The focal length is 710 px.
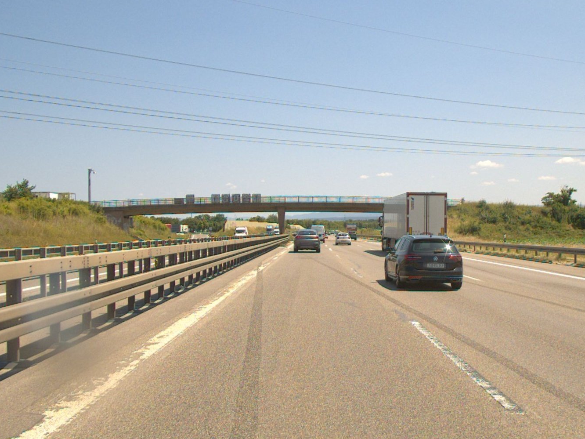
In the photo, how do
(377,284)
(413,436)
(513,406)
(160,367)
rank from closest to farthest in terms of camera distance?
(413,436) → (513,406) → (160,367) → (377,284)

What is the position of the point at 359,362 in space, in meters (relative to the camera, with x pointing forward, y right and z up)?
(8.22, 0.78, -1.59)

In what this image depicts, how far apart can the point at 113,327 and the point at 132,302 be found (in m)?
2.20

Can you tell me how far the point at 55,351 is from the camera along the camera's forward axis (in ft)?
29.9

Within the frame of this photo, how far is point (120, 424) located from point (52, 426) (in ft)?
1.69

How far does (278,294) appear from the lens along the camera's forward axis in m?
17.1

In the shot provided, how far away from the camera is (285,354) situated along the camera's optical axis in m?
8.67

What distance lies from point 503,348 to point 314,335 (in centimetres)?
273

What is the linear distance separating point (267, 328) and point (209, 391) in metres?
4.30

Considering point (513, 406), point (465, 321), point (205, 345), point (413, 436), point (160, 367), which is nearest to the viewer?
point (413, 436)

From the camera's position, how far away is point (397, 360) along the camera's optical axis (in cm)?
838

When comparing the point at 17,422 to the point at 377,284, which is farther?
the point at 377,284

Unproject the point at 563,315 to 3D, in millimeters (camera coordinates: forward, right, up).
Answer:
(12947, 5038, -1697)

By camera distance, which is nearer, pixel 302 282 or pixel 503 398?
pixel 503 398

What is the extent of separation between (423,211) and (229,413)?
39.0m

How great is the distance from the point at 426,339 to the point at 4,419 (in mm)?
5876

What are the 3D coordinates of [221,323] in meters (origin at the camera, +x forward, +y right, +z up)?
(11.68, -1.16, -1.62)

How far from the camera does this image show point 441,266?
17.5 meters

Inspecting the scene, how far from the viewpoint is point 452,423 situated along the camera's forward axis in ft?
18.4

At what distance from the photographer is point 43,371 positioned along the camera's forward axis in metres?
7.78

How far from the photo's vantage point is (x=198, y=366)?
26.5 feet

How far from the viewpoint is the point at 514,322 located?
1186cm

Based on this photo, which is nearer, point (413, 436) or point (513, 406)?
point (413, 436)
